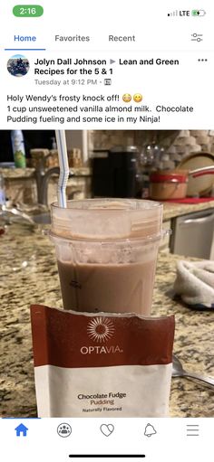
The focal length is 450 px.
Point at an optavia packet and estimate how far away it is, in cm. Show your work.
Position in the image: (102, 363)
Opposite edges: (34, 355), (170, 372)
Span in pixels = sqrt((170 - 34)^2 + (372 - 355)^2) = 137 px
Actual span: about 11.0 cm
Depth = focal length * actual span / span in pixels = 450 * 11.0 / 137 = 36.1 cm
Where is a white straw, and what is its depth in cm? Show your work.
Position in the image: (62, 166)
Opposite edges: (61, 130), (63, 207)
Span in pixels = sqrt((63 - 61)^2 + (207 - 130)^2) = 77 px
Actual span: about 7.5 cm
Depth = focal length * actual span / span in pixels = 450 * 7.5 / 77 = 43.8 cm
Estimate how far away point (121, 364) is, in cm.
36.4
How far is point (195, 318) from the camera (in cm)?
55.3
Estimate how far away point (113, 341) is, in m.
0.361
